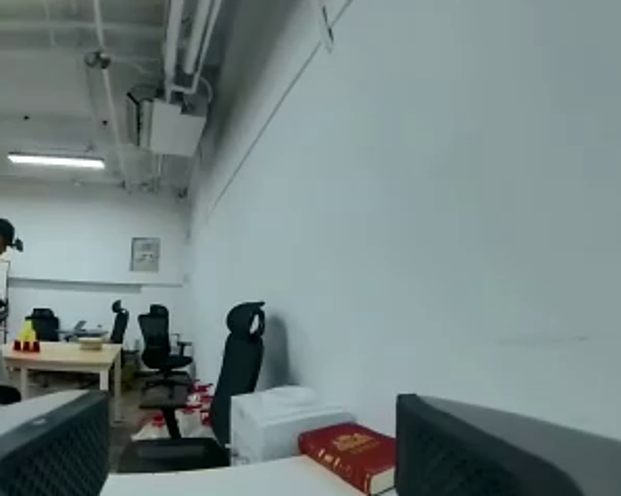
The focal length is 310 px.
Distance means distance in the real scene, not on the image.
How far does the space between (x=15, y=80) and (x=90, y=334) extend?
354.9 cm

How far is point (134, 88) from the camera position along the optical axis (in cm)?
238.0

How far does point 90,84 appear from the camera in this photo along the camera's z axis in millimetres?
2628

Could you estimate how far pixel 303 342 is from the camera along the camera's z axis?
1225 mm

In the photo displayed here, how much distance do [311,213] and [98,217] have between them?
4476 mm

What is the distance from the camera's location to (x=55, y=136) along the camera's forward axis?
10.167 ft

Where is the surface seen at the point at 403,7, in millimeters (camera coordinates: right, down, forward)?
(287, -664, 764)

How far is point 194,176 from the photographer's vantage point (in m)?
4.319

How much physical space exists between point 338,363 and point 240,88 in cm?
225.1

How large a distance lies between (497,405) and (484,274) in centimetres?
24.4

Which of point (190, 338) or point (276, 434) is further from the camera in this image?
point (190, 338)

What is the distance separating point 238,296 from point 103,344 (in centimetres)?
149.4

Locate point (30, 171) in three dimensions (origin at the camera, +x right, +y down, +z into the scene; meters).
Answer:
(-4.236, -1.186, 3.568)

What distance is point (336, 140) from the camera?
1080mm

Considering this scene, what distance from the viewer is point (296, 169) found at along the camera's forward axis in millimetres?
1359

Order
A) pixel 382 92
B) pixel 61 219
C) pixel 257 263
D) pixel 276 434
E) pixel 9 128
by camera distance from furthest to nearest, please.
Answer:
pixel 61 219
pixel 9 128
pixel 257 263
pixel 382 92
pixel 276 434

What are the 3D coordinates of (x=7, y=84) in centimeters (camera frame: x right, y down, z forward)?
(-325.8, -185.7, 222.8)

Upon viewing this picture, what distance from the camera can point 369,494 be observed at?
54.9 centimetres

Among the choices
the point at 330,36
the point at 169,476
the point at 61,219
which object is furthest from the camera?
the point at 61,219

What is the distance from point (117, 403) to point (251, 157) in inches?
106.67

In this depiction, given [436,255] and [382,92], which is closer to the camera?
[436,255]

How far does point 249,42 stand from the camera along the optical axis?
2.217m

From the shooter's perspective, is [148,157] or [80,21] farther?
[148,157]
